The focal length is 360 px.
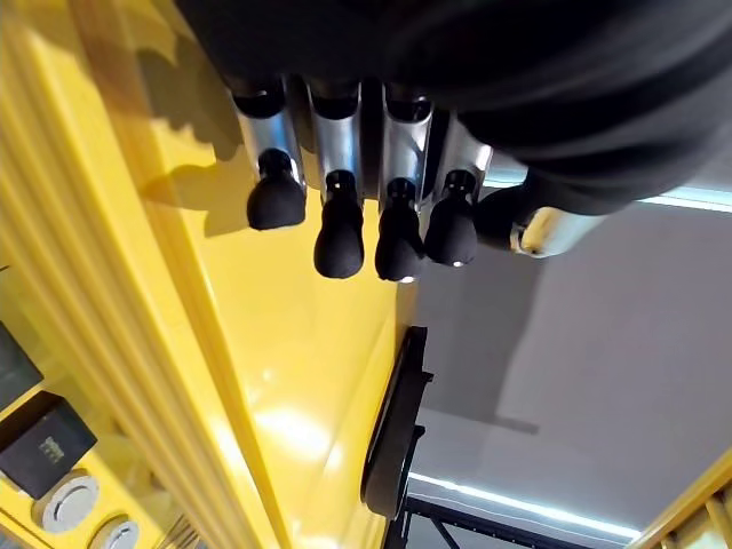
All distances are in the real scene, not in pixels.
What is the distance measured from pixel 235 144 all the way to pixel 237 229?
29 millimetres

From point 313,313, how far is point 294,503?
11.6cm

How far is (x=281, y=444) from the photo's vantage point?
186 mm

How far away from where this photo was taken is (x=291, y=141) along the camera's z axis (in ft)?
0.319

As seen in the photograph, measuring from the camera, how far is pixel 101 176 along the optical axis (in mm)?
87

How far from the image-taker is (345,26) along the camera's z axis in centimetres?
5.1

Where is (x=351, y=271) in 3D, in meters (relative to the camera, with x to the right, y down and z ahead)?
(-0.007, -0.007, 0.105)

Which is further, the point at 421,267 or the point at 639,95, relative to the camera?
the point at 421,267

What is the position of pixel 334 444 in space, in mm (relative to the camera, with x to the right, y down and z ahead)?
(-31, 118, 284)

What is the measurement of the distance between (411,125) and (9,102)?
88 mm

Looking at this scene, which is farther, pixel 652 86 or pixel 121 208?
pixel 121 208

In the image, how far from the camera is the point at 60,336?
116 millimetres

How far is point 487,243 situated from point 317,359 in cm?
14.3

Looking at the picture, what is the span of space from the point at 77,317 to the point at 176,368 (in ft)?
0.105

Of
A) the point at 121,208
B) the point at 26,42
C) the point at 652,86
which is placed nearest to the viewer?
the point at 652,86

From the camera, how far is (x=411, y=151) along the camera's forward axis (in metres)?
0.093

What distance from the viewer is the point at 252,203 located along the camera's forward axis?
0.323 feet

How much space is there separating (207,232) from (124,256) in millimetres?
28

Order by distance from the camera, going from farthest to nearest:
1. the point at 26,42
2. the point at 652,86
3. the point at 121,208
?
the point at 121,208
the point at 26,42
the point at 652,86

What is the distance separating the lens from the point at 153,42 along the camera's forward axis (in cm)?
8.8

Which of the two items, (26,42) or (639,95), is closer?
(639,95)

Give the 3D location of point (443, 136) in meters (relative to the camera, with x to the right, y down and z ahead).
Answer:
(0.019, -0.043, 0.098)

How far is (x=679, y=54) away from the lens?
42mm
